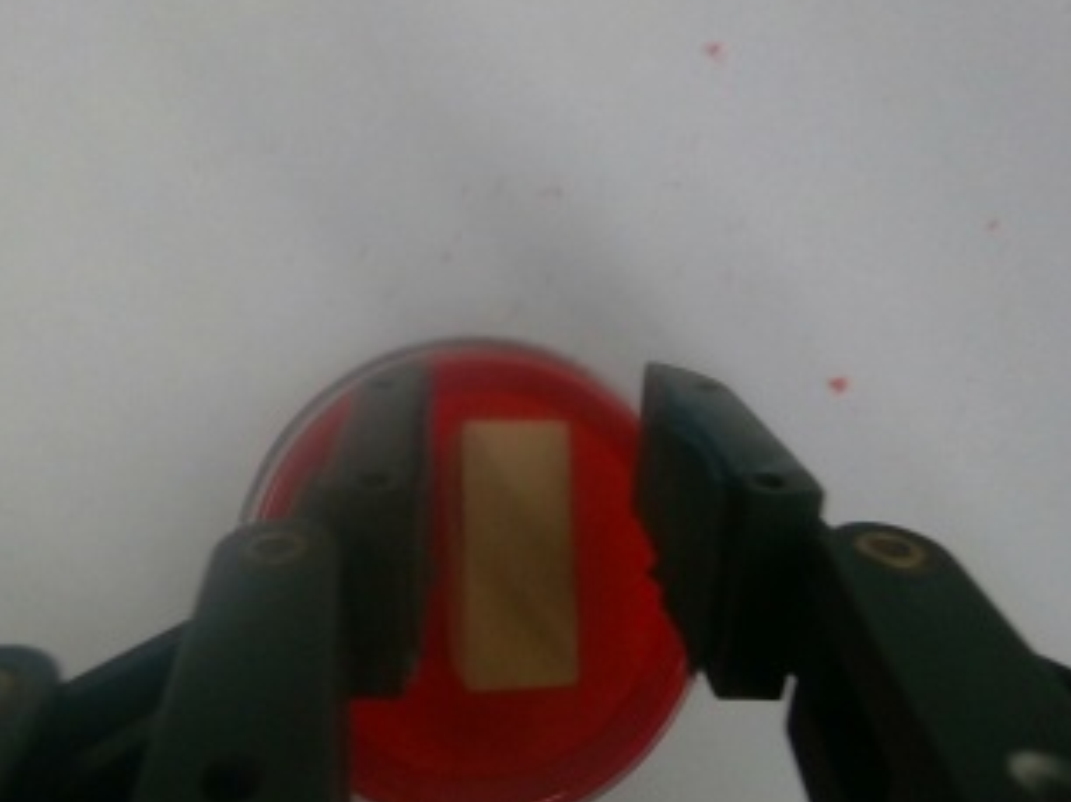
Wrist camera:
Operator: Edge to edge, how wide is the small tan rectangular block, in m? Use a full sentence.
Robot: The real width of the small tan rectangular block is roughly 0.019 m.
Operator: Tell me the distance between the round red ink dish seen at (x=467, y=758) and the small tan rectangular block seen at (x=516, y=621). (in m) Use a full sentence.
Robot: A string stretched from the round red ink dish seen at (x=467, y=758) to the small tan rectangular block seen at (x=516, y=621) would measure 0.023 m.
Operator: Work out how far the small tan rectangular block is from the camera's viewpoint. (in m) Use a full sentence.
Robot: The camera depth at the small tan rectangular block is 0.123 m.
